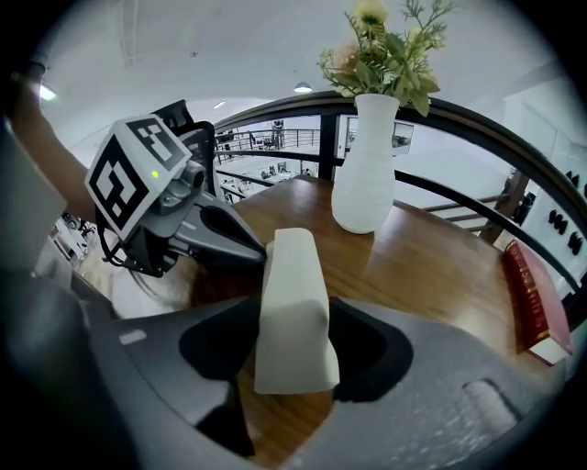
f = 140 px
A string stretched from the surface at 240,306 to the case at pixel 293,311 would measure 4.3 cm.
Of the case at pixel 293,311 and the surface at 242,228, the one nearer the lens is the case at pixel 293,311.
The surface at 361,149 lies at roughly 16.1 cm from the camera.
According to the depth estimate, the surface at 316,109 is 38.2 cm from the camera.
